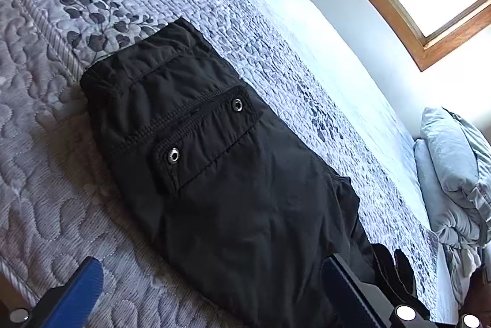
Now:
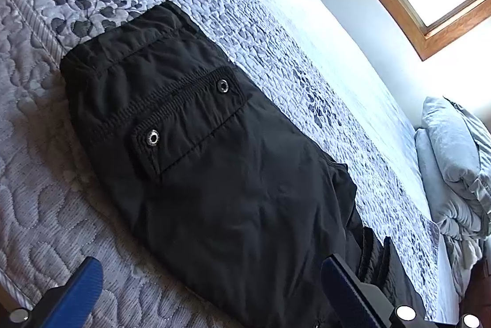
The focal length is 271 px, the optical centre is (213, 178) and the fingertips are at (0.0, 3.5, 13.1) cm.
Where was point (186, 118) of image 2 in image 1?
[203, 136]
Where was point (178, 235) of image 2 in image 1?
[194, 247]
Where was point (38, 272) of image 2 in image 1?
[60, 283]
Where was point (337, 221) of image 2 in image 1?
[341, 233]
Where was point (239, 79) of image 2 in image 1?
[252, 98]
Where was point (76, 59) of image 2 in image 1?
[97, 76]
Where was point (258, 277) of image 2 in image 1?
[268, 286]
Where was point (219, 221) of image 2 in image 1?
[233, 233]
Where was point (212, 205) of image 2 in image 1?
[226, 218]
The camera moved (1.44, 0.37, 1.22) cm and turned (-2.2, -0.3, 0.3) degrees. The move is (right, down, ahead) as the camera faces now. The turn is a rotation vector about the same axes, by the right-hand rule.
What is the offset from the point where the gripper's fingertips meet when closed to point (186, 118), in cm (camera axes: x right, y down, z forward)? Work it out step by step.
In image 1: (203, 136)
Lens distortion: small
Without the rotation = (203, 136) rotated by (2.2, 0.3, -0.3) degrees = (204, 125)
Disparity in x = 204 - 186 = 18 px
Pixels from centre = 204 - 213 = -9 px
Depth = (focal length · move right - pixels from centre · move ahead) / disparity = (271 · 1.44 - (-9) · 1.22) / 18 = (390.24 - (-10.98)) / 18 = 401.22 / 18 = 22.3 cm
Right of the camera = (x - centre x) · depth / focal length = (186 - 213) · 22.3 / 271 = -2.2 cm
Down from the camera = (y - centre y) · depth / focal length = (118 - 178) · 22.3 / 271 = -4.9 cm
From the fingertips = (right, down, depth) - fingertips = (-2.2, -4.9, 22.3) - (0.0, 3.5, 13.1) = (-2.2, -8.4, 9.2) cm
Between the fingers? no
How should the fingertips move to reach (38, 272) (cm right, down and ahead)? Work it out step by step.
In image 1: (60, 283)
Lens distortion: too large to triangulate
Depth ≈ 15.3 cm
Right of the camera ≈ -12.2 cm
Down from the camera ≈ 6.5 cm
From the fingertips = (right, down, depth) - fingertips = (-12.2, 6.5, 15.3) - (0.0, 3.5, 13.1) = (-12.2, 3.0, 2.2) cm
Between the fingers? no
